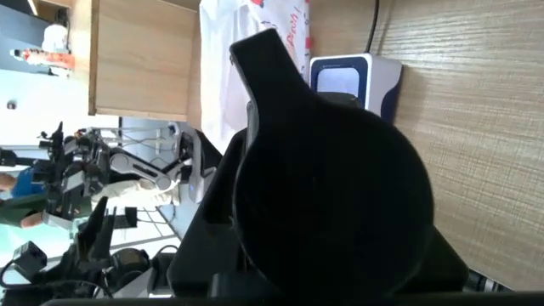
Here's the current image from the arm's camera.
Q1. So how far away from us is the spot at <90, 76> in this picture?
A1. Approximately 708 mm.

Q2. How far into the scene is the spot at <450, 110>, counting from the camera?
A2. Approximately 292 mm.

Q3. How far from the camera would you say the spot at <226, 107> is?
A3. Approximately 550 mm.

Q4. Tell me the distance from the viewpoint to the spot at <307, 39>.
A4. Approximately 419 mm.

Q5. Identify the one closer to the camera: the spot at <220, 53> or the spot at <448, 93>.
A5. The spot at <448, 93>.

Q6. the depth at the spot at <405, 36>?
A6. Approximately 332 mm.

